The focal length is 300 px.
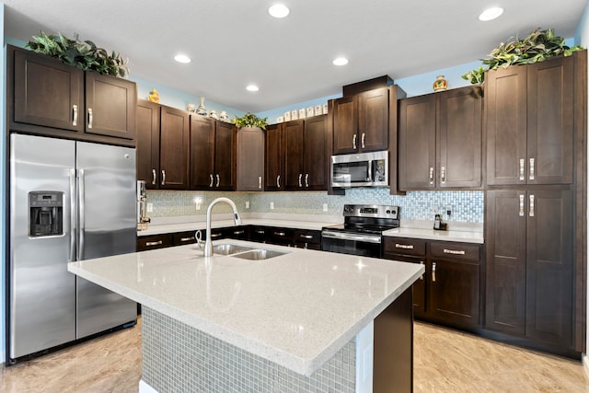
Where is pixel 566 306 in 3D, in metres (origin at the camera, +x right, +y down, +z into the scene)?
(2.11, 0.86, 2.32)

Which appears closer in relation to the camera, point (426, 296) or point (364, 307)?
point (364, 307)

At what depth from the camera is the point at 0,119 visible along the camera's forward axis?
2229 mm

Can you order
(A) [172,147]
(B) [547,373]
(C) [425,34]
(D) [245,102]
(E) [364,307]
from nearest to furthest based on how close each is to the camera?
(E) [364,307]
(B) [547,373]
(C) [425,34]
(A) [172,147]
(D) [245,102]

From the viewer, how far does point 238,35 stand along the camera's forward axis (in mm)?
2670

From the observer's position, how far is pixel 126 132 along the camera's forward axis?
289 centimetres

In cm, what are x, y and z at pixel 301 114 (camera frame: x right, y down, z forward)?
(10, -119, 435)

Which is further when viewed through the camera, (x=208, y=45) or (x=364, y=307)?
(x=208, y=45)

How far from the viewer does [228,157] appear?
14.4ft

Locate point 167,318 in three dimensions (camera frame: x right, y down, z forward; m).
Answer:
(-0.73, 0.70, 1.71)

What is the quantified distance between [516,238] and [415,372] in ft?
4.61

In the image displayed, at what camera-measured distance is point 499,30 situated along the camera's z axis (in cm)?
258

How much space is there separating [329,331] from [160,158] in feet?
11.0

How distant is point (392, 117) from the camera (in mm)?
3340

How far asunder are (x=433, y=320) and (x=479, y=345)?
431 mm

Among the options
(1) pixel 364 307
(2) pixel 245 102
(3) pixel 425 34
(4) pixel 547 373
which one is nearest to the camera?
(1) pixel 364 307

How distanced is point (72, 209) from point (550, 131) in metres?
3.96

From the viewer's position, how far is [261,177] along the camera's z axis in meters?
4.59

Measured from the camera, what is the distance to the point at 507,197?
2.57m

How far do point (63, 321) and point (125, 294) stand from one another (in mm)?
1886

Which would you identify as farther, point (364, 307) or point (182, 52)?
point (182, 52)

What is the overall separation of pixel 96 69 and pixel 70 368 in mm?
2499

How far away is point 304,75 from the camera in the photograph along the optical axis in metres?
3.54
